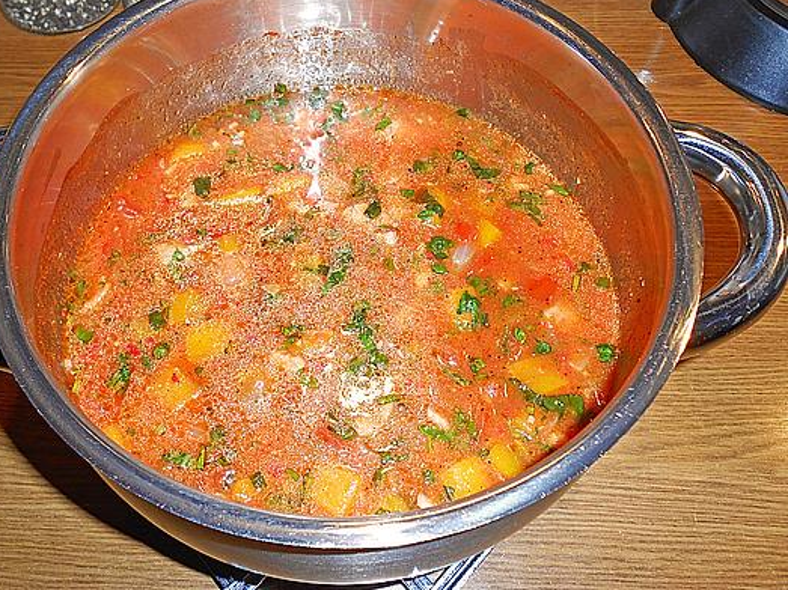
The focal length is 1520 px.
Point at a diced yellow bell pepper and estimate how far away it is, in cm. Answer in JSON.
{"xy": [540, 375], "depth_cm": 53.0}
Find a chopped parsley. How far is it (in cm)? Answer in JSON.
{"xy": [552, 401], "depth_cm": 52.3}
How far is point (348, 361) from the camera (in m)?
0.529
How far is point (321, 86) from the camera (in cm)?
61.3
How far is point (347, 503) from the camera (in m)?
0.502
